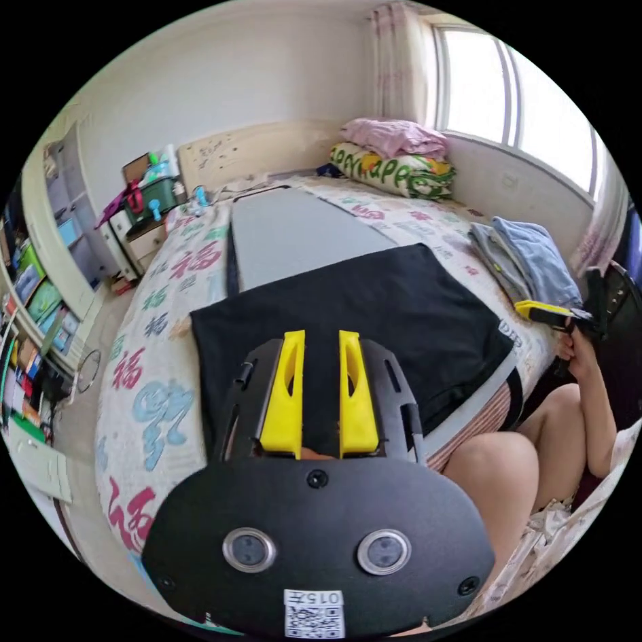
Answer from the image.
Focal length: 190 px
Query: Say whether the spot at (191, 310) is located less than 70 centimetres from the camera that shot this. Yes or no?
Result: Yes.
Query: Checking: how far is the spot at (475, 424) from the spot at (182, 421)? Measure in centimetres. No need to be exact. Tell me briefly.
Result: The distance from the spot at (475, 424) to the spot at (182, 421) is 50 centimetres.
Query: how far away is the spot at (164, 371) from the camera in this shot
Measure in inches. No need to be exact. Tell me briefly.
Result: The z-distance from the camera to the spot at (164, 371) is 12 inches.
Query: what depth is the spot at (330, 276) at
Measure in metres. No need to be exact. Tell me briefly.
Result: The camera is separated from the spot at (330, 276) by 0.42 metres.
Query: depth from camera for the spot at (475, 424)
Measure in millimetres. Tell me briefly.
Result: The spot at (475, 424) lies at roughly 226 millimetres from the camera.
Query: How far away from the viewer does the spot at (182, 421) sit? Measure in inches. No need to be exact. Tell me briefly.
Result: The spot at (182, 421) is at a depth of 10 inches.
